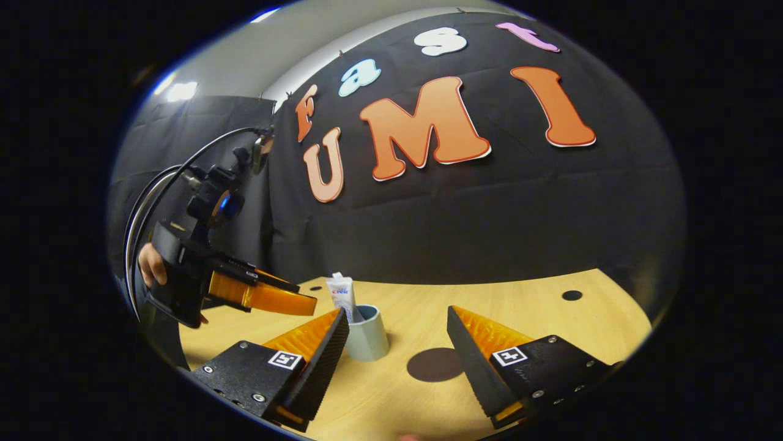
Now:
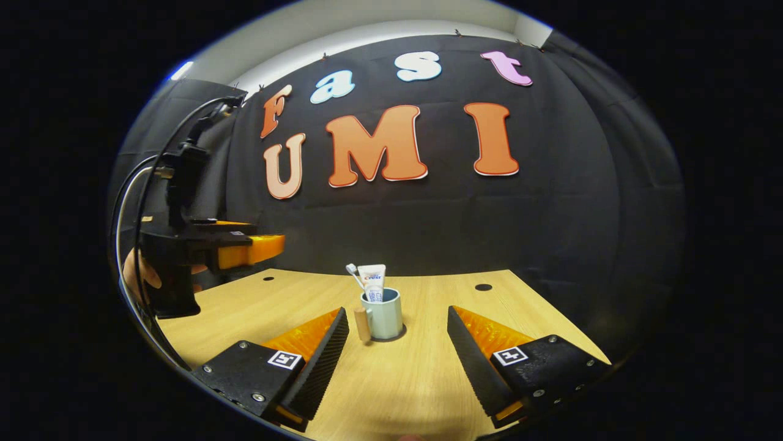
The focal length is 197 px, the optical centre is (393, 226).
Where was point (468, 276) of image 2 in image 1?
[552, 280]
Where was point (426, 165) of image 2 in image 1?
[487, 139]
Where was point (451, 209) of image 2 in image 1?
[528, 193]
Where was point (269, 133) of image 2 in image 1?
[305, 136]
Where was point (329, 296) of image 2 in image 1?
[383, 306]
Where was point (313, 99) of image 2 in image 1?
[341, 92]
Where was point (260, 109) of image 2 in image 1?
[292, 114]
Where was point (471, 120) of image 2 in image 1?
[523, 84]
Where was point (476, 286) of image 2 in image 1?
[563, 294]
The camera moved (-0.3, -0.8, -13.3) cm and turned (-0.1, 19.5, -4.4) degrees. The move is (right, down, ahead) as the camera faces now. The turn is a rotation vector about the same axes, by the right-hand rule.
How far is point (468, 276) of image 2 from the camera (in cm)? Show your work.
Same point in image 1: (552, 280)
Lens distortion: too large to triangulate
Estimated depth ≈ 60.6 cm
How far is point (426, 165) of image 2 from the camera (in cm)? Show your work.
Same point in image 1: (487, 139)
Lens distortion: too large to triangulate
Estimated depth ≈ 58.6 cm
